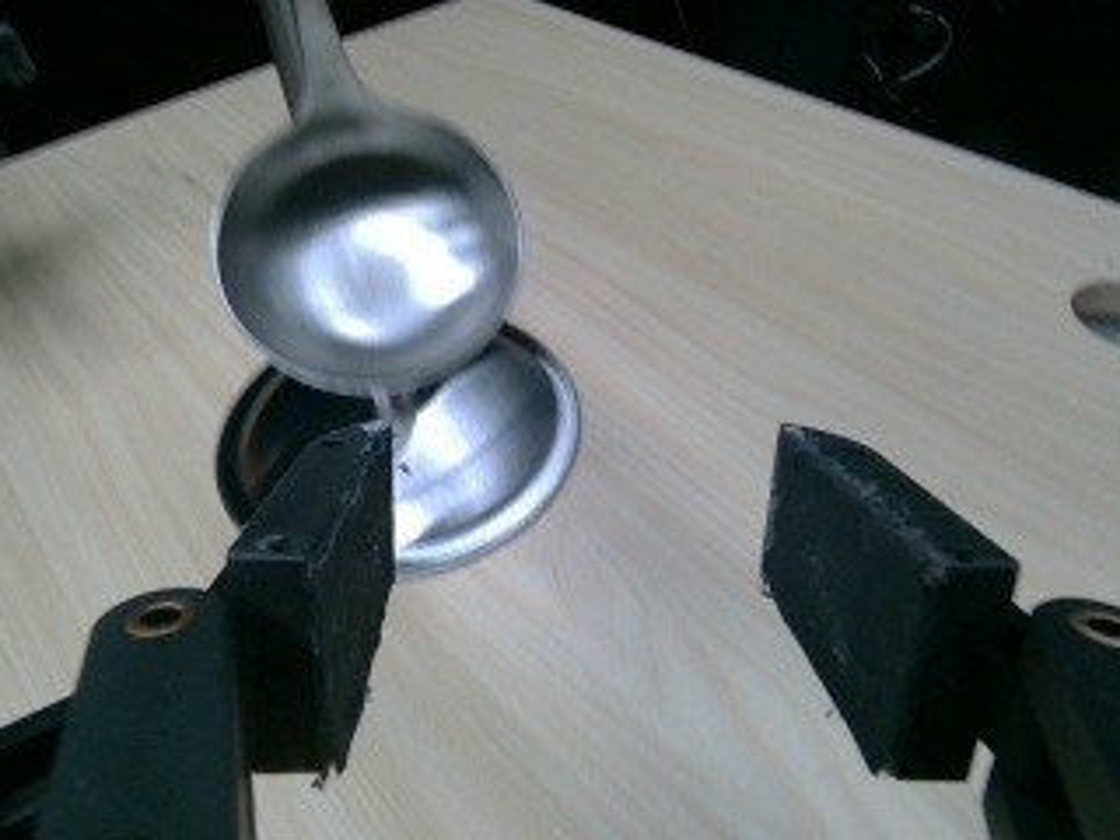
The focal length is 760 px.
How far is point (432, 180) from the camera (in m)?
0.21
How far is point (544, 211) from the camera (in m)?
0.42
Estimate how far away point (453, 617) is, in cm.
25.5
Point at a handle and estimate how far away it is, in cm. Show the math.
Position in the image: (320, 78)
Endpoints: (278, 62), (342, 43)
Apparent span = √((342 - 278)² + (62 - 43)²) = 67 px
Physical span ≈ 1.8 cm
Distance from the camera = focal length × physical span / apparent span = 760 × 1.8 / 67 = 20.4 cm
